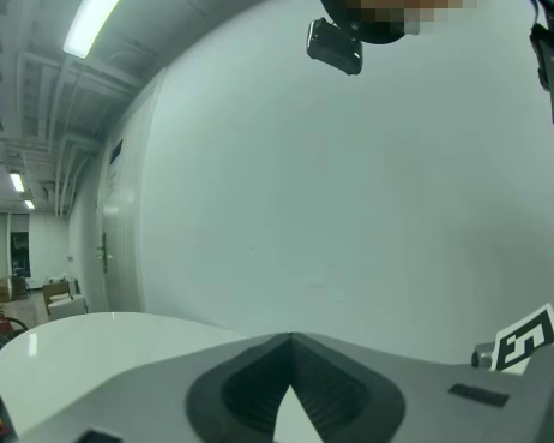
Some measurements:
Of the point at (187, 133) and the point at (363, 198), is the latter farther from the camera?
No.
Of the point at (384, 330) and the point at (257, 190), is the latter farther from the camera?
Yes.
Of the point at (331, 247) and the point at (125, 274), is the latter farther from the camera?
Yes.
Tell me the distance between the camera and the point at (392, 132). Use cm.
29.9
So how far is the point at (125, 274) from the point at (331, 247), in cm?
107.9
